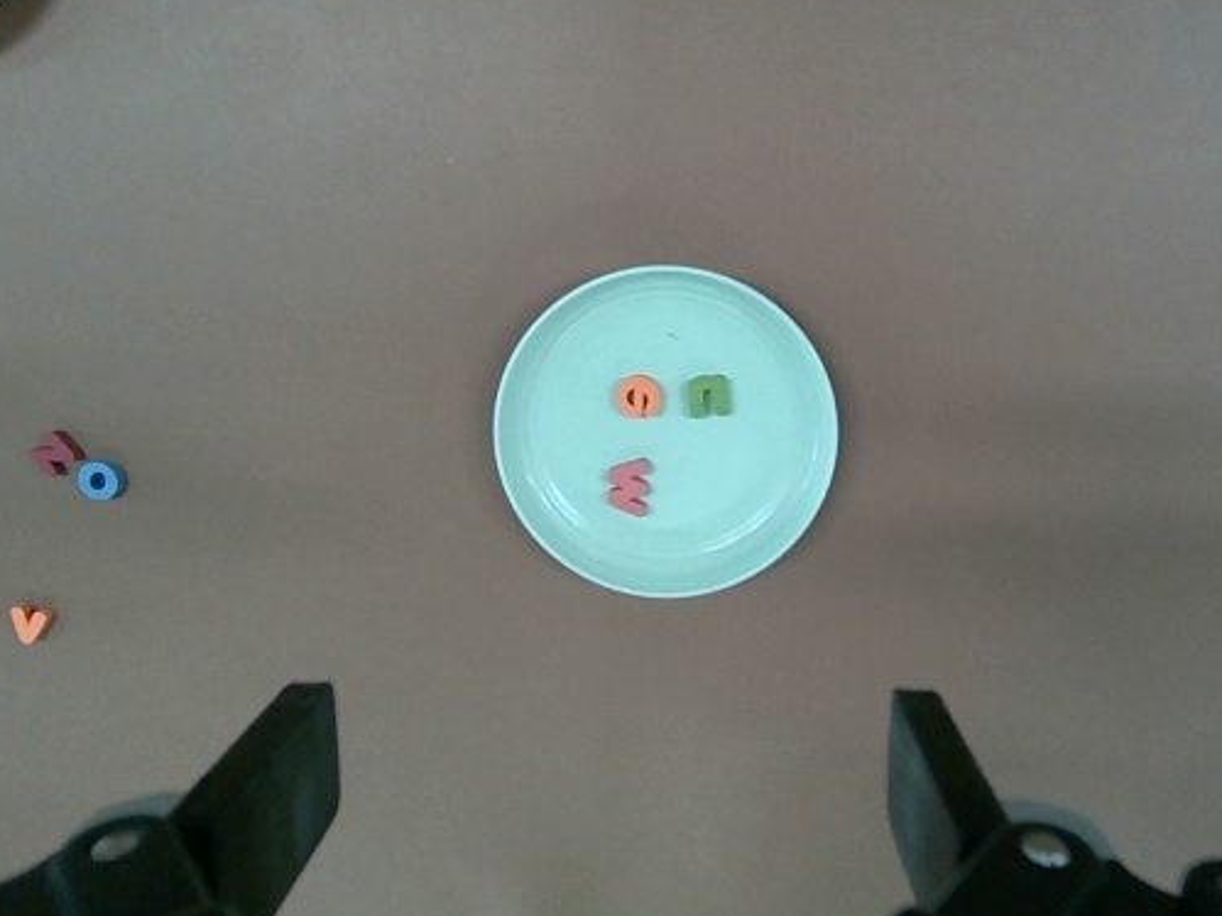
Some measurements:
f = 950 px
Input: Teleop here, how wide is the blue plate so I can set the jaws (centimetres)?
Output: 19.7 cm.
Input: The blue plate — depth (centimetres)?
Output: 56.7 cm.
